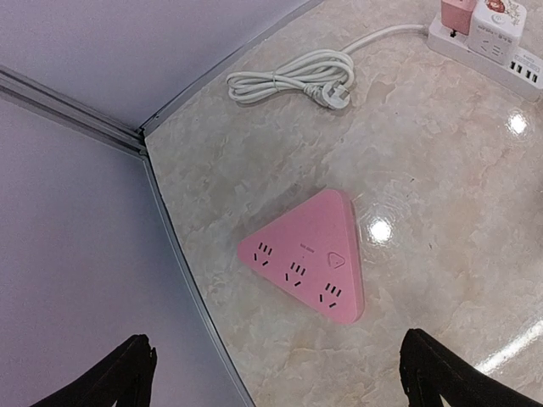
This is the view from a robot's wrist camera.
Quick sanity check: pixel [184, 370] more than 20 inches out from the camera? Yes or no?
No.
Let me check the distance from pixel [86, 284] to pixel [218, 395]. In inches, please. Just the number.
8.4
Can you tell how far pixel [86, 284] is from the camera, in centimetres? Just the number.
27.6
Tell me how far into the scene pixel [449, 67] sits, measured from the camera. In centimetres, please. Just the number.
30.1
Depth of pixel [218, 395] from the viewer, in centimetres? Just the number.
32.8
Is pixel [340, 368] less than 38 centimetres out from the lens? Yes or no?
Yes.
